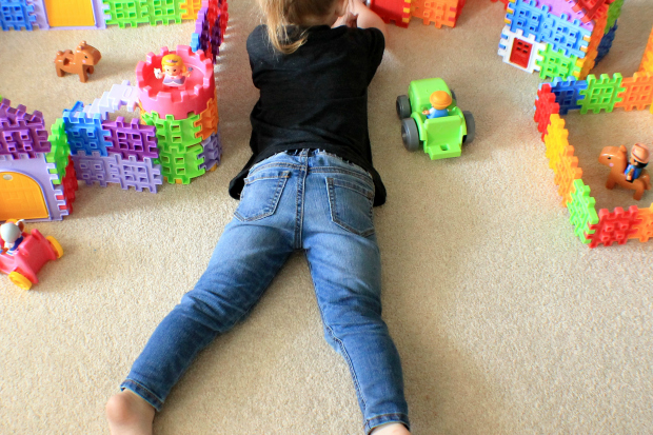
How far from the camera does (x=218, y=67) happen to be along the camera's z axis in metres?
1.88

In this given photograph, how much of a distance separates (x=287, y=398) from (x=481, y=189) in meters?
0.63

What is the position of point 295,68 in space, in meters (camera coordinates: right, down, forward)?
(-0.06, -0.29, 1.53)

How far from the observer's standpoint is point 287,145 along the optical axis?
151 cm

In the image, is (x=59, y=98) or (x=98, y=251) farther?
(x=59, y=98)

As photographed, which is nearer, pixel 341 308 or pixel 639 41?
pixel 341 308

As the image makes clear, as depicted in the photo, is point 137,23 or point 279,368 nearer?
point 279,368

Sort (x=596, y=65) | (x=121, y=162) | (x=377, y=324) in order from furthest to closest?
1. (x=596, y=65)
2. (x=121, y=162)
3. (x=377, y=324)

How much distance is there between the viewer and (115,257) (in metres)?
1.50

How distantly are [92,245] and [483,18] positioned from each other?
1158mm

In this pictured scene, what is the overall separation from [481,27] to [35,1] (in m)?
1.13

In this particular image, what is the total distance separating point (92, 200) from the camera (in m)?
1.59

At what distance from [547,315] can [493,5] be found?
3.15 ft

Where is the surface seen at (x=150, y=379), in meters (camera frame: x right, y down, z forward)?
(-0.29, 0.26, 1.26)

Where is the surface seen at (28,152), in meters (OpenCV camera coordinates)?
(-0.55, -0.12, 1.41)

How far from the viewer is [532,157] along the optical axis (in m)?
1.71

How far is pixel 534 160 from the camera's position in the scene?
5.60ft

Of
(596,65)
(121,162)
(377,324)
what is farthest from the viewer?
(596,65)

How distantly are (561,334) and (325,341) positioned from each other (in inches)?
16.3

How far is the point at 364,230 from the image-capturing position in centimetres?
143

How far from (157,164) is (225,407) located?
0.53 metres

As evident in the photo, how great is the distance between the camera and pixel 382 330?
1.33 m

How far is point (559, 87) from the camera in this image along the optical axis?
175cm
